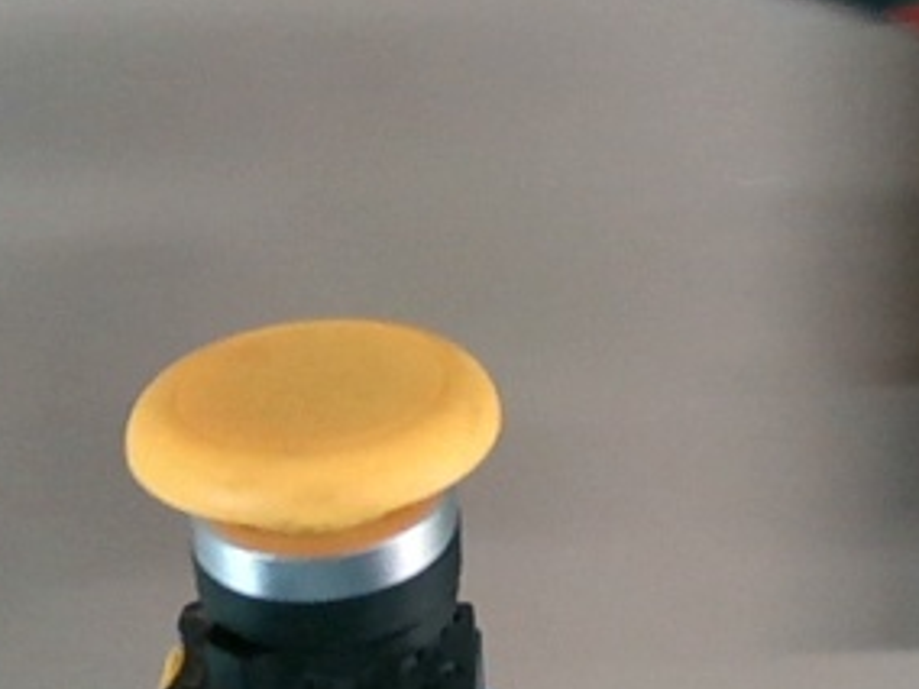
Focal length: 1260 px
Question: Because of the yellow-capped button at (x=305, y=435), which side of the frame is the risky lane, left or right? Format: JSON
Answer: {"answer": "left"}

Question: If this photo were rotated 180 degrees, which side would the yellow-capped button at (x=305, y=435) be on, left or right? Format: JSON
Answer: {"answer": "right"}

